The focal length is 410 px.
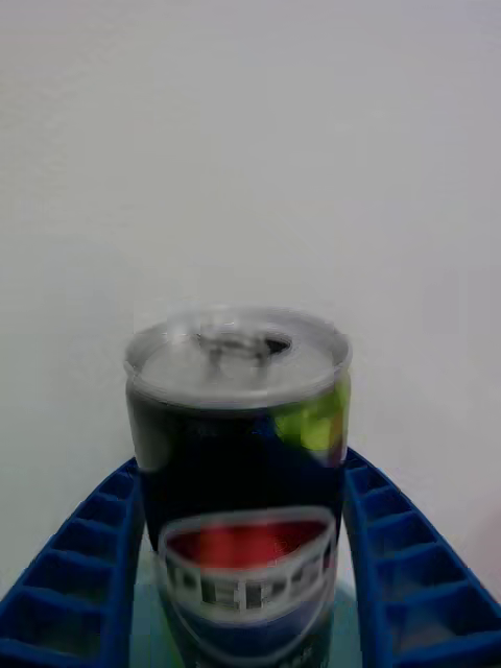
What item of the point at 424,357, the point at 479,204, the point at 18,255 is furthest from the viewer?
the point at 424,357

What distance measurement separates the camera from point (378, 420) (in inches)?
9.52

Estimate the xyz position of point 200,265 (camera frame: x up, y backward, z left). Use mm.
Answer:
(30, -177, 21)

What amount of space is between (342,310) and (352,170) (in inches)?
2.58

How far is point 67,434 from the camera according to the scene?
7.31 inches

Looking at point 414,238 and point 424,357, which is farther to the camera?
point 424,357

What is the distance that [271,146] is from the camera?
169 mm

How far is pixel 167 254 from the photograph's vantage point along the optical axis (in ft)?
0.56

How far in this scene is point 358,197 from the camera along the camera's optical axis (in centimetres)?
18.7

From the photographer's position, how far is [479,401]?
26.3 cm

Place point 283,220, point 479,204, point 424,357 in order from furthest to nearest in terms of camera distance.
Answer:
point 424,357 > point 479,204 > point 283,220

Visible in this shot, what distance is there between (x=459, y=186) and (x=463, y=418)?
0.15 m

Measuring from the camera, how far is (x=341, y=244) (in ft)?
0.63

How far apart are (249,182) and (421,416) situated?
0.575 ft

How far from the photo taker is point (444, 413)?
0.844 ft

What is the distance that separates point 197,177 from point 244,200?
0.02 metres

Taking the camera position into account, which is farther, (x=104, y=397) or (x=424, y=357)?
(x=424, y=357)

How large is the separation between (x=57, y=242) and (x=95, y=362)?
5.2cm

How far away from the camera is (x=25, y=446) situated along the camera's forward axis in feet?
0.60

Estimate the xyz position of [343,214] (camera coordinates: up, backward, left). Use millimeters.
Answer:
(56, -188, -44)

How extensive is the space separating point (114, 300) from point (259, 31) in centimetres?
12.0

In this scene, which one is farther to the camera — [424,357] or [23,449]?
[424,357]

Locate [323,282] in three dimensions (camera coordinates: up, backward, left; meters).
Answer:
(0.026, -0.197, -0.036)
